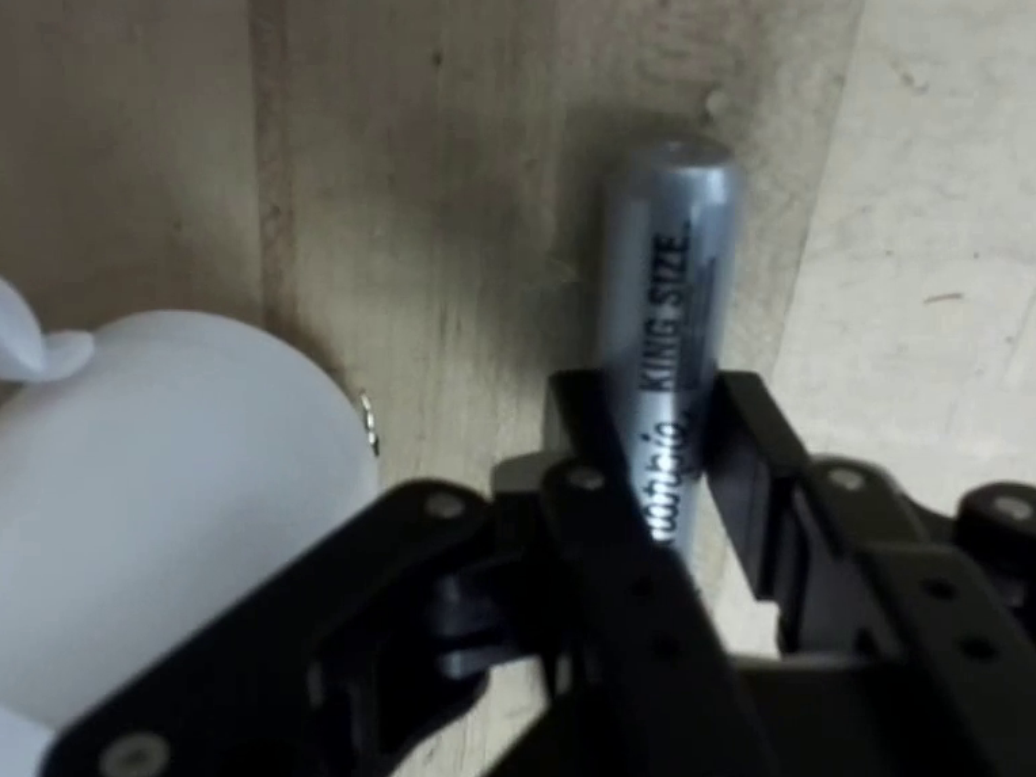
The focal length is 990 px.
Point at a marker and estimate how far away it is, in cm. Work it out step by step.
Pixel: (670, 282)
Opposite edges: (597, 335), (717, 348)
Span in pixels = sqrt((717 - 597)^2 + (348 - 335)^2) = 121 px
True span: about 1.9 cm
Depth = focal length * true span / span in pixels = 990 * 1.9 / 121 = 15.5 cm
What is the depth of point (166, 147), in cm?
16.2
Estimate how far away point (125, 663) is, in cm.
11.0
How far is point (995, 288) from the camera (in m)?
0.174
